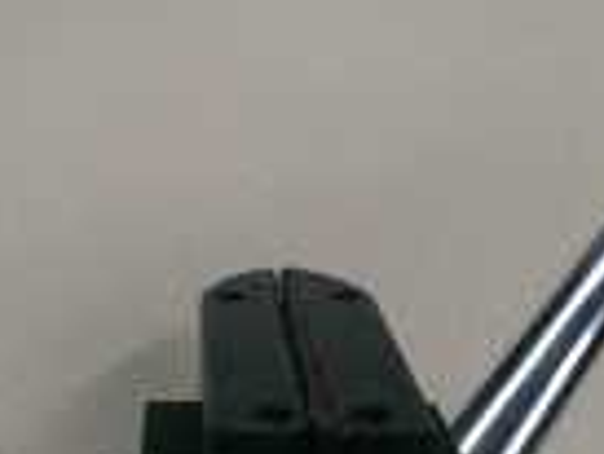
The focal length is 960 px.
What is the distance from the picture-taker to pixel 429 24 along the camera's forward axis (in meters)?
0.152

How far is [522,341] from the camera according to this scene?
126 mm

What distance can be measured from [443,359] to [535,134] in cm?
4.0

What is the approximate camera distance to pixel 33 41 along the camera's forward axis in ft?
0.462

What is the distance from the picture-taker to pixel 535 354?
126 mm

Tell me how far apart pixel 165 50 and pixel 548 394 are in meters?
0.072

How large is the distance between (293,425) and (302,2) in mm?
90

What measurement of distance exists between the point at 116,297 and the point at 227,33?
0.047m

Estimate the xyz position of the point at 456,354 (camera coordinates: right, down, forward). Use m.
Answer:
(0.019, 0.016, 0.124)

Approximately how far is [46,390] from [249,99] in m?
0.052

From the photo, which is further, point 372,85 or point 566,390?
point 372,85

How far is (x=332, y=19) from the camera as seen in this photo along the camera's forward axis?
0.493 feet

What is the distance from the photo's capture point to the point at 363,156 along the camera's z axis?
0.138 m

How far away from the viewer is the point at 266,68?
0.472 feet

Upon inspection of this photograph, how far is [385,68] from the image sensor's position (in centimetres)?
14.7

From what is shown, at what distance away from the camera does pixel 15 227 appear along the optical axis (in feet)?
0.408

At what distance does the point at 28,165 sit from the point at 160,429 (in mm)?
57

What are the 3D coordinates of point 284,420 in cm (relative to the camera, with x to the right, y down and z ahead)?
(-0.2, 1.6, 7.9)

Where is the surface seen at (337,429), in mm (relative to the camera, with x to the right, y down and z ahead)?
(3, 16, 76)
